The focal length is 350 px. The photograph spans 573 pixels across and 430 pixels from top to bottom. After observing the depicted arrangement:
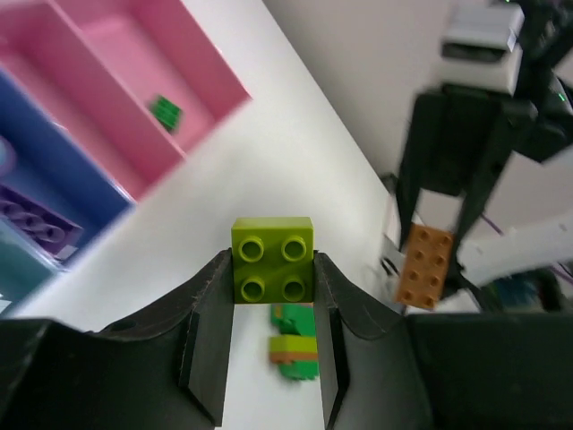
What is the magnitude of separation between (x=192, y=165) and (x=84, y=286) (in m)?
0.19

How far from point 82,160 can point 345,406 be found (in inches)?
10.58

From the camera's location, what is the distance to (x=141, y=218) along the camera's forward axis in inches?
14.11

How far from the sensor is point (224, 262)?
127mm

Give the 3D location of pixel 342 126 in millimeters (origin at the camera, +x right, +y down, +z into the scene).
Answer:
(116, -195, 774)

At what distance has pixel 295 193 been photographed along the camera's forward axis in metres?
0.57

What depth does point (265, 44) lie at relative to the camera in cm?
63.2

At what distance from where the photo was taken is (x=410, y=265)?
272 millimetres

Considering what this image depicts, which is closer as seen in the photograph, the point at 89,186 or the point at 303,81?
the point at 89,186

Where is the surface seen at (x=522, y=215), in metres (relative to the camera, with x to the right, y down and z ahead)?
(0.561, 0.000, 0.838)

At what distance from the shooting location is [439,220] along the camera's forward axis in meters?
0.94

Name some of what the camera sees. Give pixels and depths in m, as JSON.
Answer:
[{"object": "small green lego", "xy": [165, 112], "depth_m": 0.391}, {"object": "purple lego", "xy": [36, 224], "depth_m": 0.269}, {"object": "lime green four-stud lego", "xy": [273, 260], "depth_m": 0.132}, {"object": "blue-purple bin", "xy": [63, 161], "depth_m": 0.275}, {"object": "pink bin", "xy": [215, 54], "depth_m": 0.416}]

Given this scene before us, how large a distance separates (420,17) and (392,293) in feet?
1.74

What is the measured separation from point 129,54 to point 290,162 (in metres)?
0.28

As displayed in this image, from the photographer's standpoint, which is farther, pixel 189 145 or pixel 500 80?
pixel 189 145

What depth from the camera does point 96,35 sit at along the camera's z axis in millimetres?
374

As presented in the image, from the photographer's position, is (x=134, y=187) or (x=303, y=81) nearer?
(x=134, y=187)

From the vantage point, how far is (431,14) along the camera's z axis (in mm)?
646
